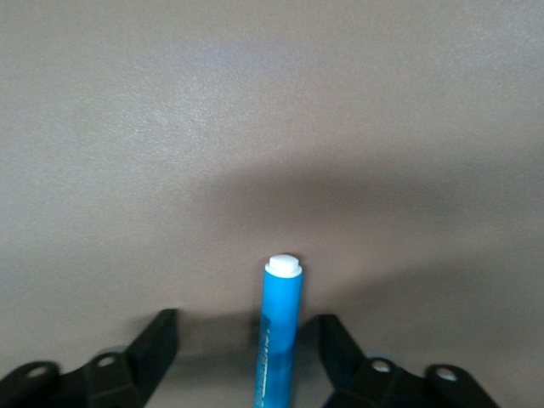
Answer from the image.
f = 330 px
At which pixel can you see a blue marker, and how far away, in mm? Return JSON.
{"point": [279, 332], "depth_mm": 138}
